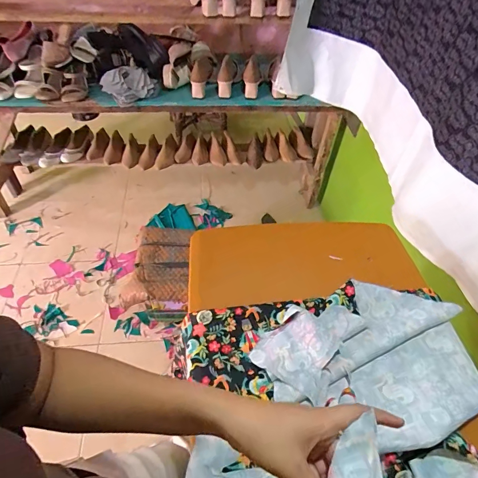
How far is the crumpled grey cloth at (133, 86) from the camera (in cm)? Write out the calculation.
Opposite edges: (100, 85), (160, 85)
Physical size ~ 22.9 cm
Apparent size = 160 - 100 = 60 px
Focal length ~ 350 px
Depth = focal length * physical size / apparent size = 350 * 22.9 / 60 = 133.6 cm
